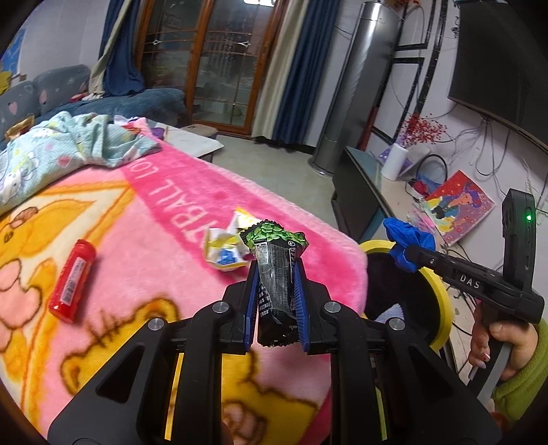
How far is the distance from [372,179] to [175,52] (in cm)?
250.7

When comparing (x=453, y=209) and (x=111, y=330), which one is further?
(x=453, y=209)

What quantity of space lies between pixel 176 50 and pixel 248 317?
9.214 feet

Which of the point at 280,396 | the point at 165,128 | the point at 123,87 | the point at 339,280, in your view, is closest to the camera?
the point at 280,396

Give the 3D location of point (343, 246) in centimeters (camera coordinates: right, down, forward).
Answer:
(10.5, 4.4, 30.5)

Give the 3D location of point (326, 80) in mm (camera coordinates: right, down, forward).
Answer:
(533, -1392, 1757)

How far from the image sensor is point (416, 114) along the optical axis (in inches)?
42.68

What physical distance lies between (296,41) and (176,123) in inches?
59.37

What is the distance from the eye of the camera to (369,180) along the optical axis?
3.185 ft

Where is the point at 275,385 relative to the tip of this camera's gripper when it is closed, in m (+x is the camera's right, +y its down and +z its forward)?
(0.002, 0.112, 0.011)

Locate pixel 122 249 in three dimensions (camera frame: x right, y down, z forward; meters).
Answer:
(-0.187, 0.038, 0.209)

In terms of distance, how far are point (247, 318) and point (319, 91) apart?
7.424ft

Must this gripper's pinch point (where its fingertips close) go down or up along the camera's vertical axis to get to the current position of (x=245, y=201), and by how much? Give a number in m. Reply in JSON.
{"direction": "up", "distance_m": 0.062}

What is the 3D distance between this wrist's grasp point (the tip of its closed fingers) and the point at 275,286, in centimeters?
3.2

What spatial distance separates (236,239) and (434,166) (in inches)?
47.95

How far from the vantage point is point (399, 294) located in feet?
1.440

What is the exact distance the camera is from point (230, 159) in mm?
1766

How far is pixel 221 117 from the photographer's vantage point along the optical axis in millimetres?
2296

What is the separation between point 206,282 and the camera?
21.3 cm

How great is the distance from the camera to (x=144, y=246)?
0.223 m

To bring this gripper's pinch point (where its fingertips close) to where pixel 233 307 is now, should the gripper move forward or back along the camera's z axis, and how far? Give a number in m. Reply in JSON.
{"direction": "back", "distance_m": 0.054}

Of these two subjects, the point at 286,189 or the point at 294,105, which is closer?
the point at 286,189

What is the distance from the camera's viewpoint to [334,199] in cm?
149.1

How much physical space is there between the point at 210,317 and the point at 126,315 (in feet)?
0.525

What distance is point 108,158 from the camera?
0.326 meters

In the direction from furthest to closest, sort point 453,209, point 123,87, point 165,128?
point 123,87, point 165,128, point 453,209

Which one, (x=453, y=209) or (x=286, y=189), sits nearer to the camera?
(x=453, y=209)
